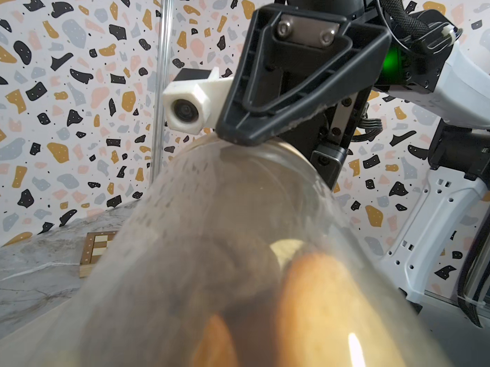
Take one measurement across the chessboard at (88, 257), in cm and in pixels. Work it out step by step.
Actual size: about 11.0 cm
Opposite edges: (79, 275), (103, 231)
Size in the image = sqrt((103 - 79)^2 + (275 - 231)^2) = 50 px
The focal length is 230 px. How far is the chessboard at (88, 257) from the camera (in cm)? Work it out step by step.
Depth = focal length * actual size / size in the image = 230 * 11.0 / 50 = 50.6 cm
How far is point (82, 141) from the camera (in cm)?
65.5
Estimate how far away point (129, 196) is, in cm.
84.3
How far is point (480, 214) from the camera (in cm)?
55.2
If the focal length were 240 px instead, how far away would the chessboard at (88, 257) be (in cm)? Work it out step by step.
Depth = focal length * actual size / size in the image = 240 * 11.0 / 50 = 52.8 cm
